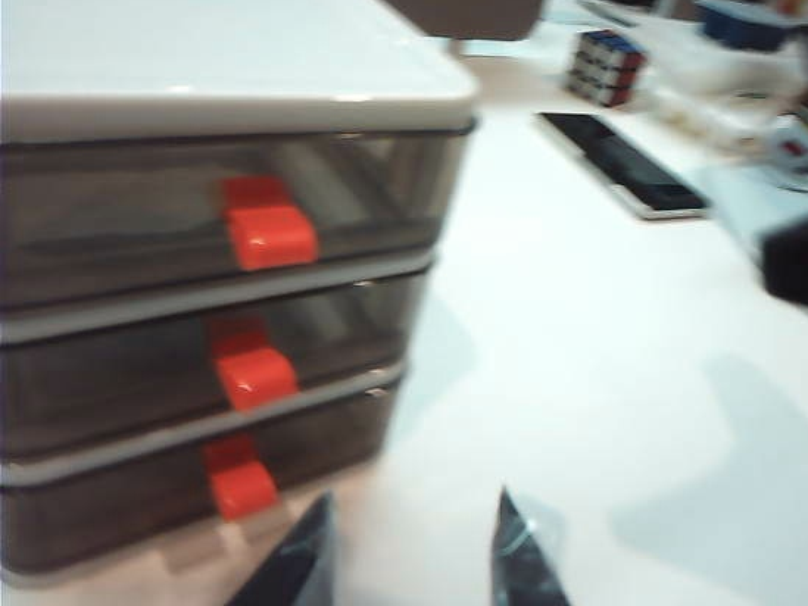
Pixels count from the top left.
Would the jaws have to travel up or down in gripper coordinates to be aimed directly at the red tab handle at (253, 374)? down
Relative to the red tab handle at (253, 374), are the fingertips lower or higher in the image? lower
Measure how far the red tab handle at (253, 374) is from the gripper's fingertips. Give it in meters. ~0.104 meters
